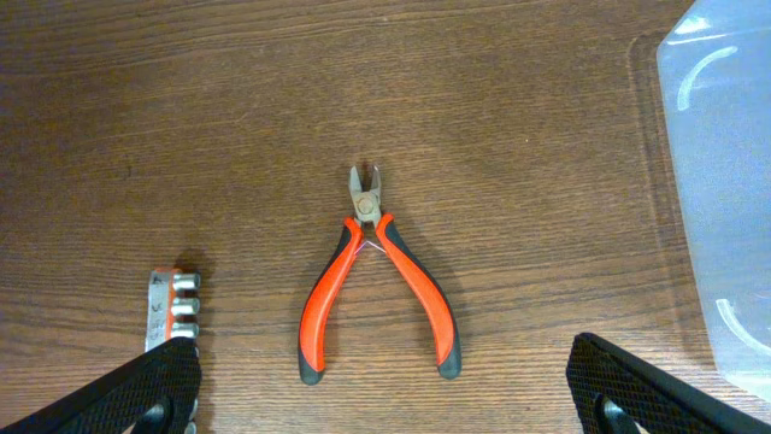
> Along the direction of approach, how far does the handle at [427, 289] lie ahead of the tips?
Around 0.077 metres.
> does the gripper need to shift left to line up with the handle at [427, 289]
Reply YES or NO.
NO.
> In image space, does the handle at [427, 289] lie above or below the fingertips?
Above.
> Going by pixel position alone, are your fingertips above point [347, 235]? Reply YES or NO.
NO.
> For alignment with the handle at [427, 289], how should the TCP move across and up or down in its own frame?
0.019 metres right, 0.037 metres down.
